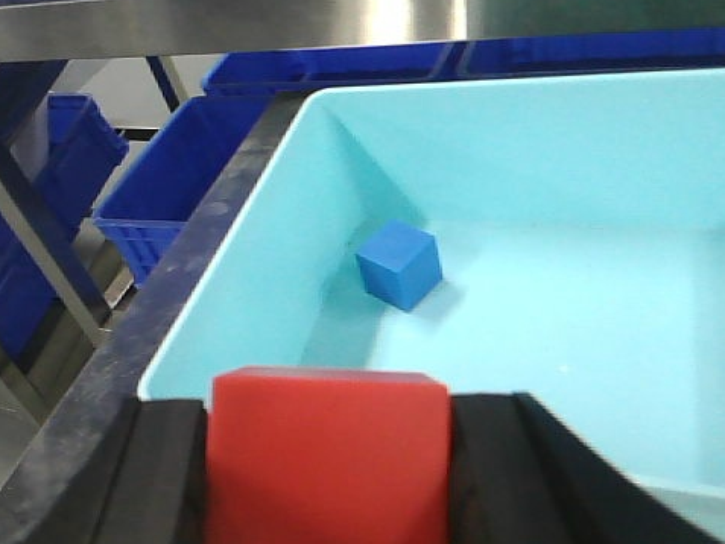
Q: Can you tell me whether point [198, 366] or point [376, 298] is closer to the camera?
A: point [198, 366]
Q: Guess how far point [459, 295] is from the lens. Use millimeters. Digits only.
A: 438
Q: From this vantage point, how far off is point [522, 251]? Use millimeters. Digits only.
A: 453
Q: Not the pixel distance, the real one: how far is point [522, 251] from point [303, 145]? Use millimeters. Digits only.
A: 145
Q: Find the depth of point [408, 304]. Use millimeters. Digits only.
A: 433
